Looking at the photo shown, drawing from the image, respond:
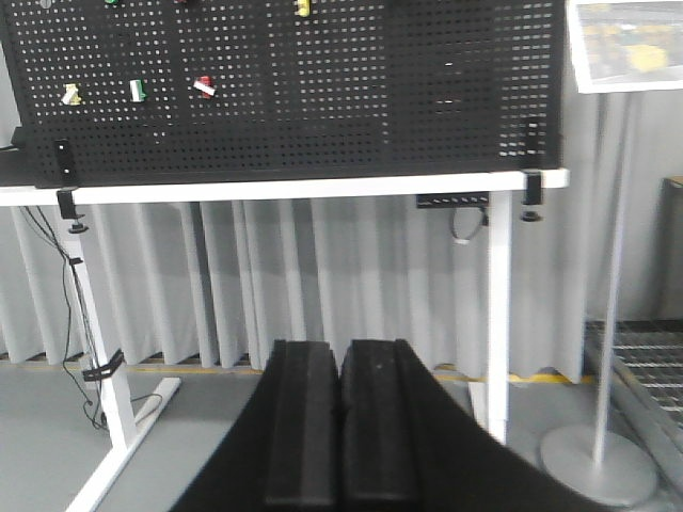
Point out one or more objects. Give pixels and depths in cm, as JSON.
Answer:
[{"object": "board", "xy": [320, 97], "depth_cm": 94.2}]

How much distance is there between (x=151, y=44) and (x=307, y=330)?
1159mm

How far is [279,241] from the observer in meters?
1.76

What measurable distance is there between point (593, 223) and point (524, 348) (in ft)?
1.51

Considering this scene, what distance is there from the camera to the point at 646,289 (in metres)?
1.83

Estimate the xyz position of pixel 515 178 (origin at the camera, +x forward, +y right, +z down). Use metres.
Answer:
(0.927, 0.306, -0.107)

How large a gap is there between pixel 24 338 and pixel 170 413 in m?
0.75

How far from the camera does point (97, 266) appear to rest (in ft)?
4.63

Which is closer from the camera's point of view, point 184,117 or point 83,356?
point 184,117

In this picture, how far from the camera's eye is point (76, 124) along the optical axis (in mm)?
1003

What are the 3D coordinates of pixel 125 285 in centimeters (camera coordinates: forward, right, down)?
(190.9, -77.4, 16.5)

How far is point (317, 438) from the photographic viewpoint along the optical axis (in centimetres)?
8.1

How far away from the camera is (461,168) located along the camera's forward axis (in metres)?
0.95

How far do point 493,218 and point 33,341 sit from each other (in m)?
1.82

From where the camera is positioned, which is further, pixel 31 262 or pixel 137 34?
pixel 31 262

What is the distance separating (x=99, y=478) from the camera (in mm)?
1441

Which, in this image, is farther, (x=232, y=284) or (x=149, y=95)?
(x=232, y=284)

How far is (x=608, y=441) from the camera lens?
4.756 ft
